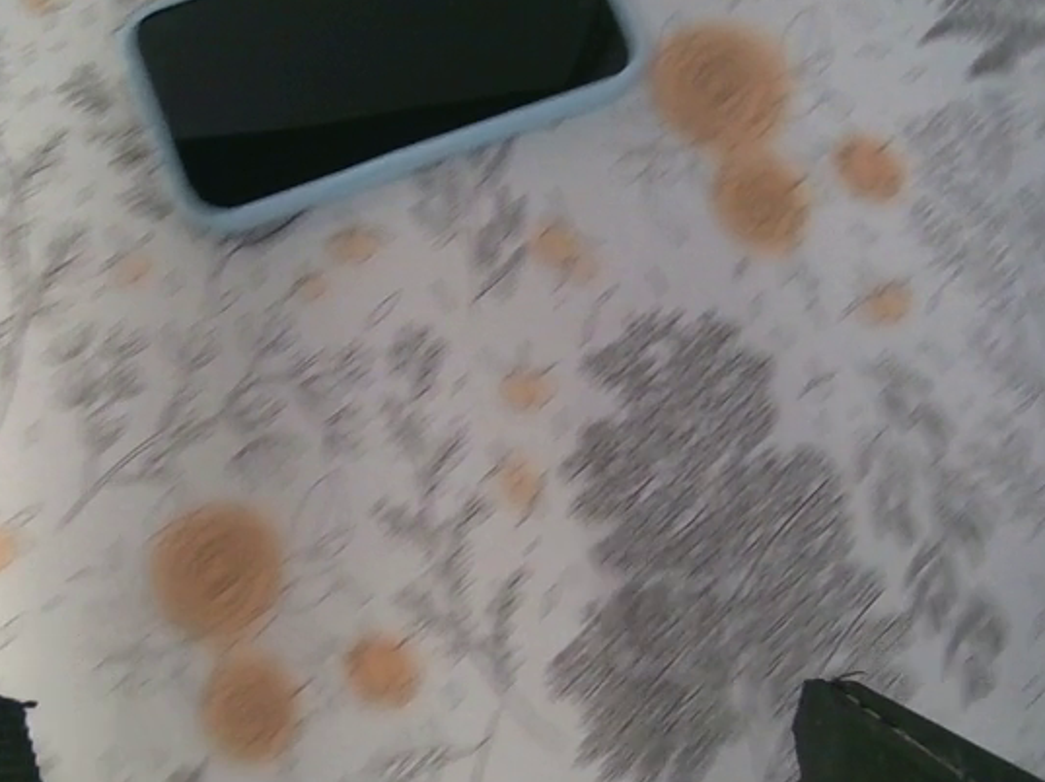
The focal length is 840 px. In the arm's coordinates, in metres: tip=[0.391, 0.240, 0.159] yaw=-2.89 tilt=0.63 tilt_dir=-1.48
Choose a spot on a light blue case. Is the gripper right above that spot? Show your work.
Light blue case: pixel (390, 166)
Where the gripper would land: (369, 652)
Error right in the picture ≈ 0.006 m
Error up in the picture ≈ 0.143 m
Picture right, in the arm's axes = (cos(yaw), sin(yaw)) = (cos(-2.89), sin(-2.89)) = (-0.969, -0.249)
Picture up, in the arm's axes = (-sin(yaw), cos(yaw)) = (0.249, -0.969)
Move = error right * picture right + error up * picture up = 0.006 * (-0.969, -0.249) + 0.143 * (0.249, -0.969) = (0.030, -0.140) m
Target = tip + move = (0.391, 0.240) + (0.030, -0.140) = (0.421, 0.100) m
Length of the move = sqrt(0.030^2 + (-0.140)^2) = 0.143 m
Lined up (within 0.02 m)? 0.143 >= 0.02, so no
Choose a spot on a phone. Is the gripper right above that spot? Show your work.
Phone: pixel (322, 74)
Where the gripper would land: (369, 652)
Error right in the picture ≈ -0.015 m
Error up in the picture ≈ 0.172 m
Picture right, in the arm's axes = (cos(yaw), sin(yaw)) = (cos(-2.89), sin(-2.89)) = (-0.969, -0.249)
Picture up, in the arm's axes = (-sin(yaw), cos(yaw)) = (0.249, -0.969)
Move = error right * picture right + error up * picture up = -0.015 * (-0.969, -0.249) + 0.172 * (0.249, -0.969) = (0.057, -0.163) m
Target = tip + move = (0.391, 0.240) + (0.057, -0.163) = (0.448, 0.077) m
Length of the move = sqrt(0.057^2 + (-0.163)^2) = 0.173 m
Lined up (within 0.02 m)? 0.173 >= 0.02, so no
